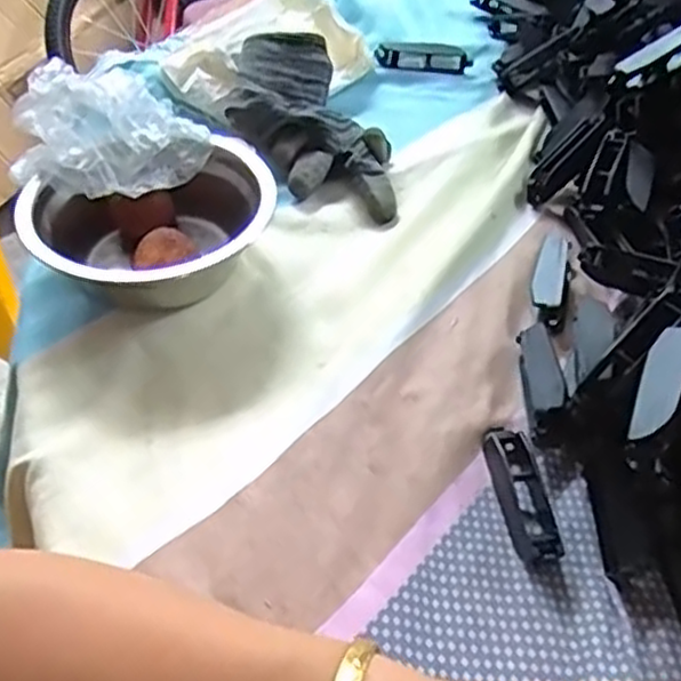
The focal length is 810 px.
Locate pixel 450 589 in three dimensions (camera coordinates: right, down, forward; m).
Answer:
(0.046, 0.104, 0.339)

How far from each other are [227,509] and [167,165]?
0.22 meters

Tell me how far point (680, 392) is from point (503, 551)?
3.96 inches

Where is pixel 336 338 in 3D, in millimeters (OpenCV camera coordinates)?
(-2, -1, 436)

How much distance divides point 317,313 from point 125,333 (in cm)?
10.5

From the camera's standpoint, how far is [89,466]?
37.6 centimetres

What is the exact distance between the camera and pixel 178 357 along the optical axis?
428 millimetres

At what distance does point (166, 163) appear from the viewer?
1.561 ft

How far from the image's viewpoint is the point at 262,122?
54.2 cm

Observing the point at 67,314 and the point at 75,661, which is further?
the point at 67,314

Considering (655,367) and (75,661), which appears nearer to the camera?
(75,661)

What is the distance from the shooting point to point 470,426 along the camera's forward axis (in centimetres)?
39.4

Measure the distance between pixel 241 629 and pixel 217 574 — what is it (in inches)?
2.71

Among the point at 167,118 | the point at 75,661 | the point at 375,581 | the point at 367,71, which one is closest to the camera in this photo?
the point at 75,661

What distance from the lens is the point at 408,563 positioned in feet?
1.13

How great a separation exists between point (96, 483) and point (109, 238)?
182 mm

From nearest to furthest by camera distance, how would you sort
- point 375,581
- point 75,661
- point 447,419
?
point 75,661
point 375,581
point 447,419

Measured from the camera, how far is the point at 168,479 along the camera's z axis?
1.217ft

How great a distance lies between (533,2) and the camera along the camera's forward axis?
0.73 metres

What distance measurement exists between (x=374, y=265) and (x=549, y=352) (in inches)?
4.68

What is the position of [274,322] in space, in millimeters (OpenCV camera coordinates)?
(-36, -10, 444)

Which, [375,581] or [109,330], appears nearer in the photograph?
[375,581]

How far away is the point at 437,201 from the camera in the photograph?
1.719ft
